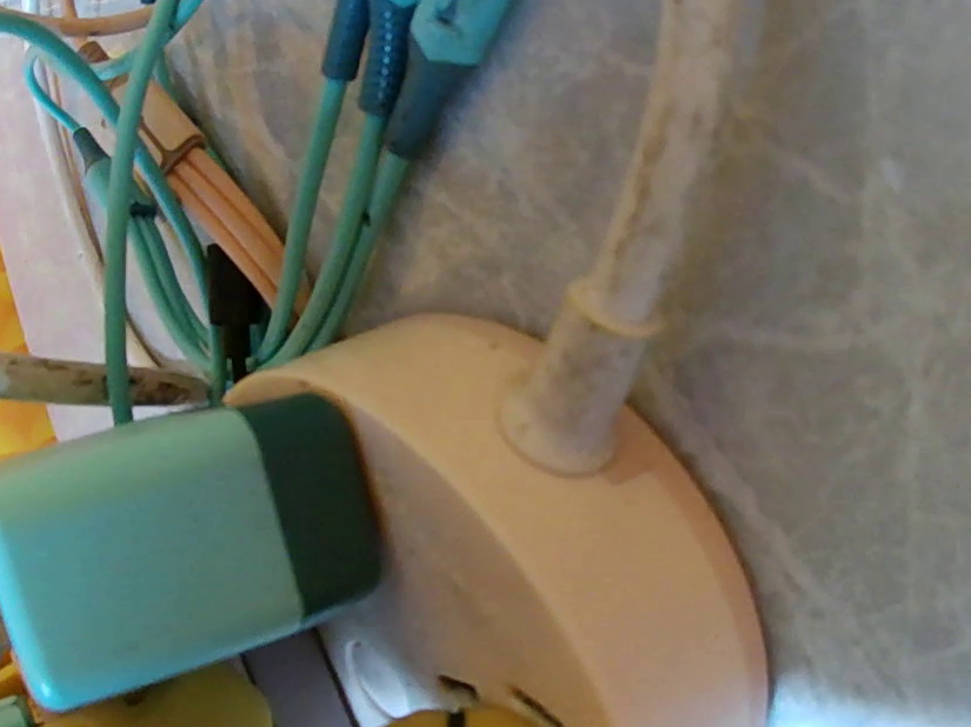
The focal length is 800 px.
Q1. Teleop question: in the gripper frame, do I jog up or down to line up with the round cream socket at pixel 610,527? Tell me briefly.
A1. Move the gripper up.

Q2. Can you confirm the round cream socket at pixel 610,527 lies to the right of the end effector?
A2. Yes.

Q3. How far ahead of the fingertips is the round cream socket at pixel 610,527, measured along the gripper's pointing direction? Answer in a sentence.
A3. Along the gripper's pointing direction, the round cream socket at pixel 610,527 lies ahead of the fingertips by 0.7 cm.

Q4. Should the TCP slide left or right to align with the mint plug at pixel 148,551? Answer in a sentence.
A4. Relative to the end effector, the mint plug at pixel 148,551 falls on the left.

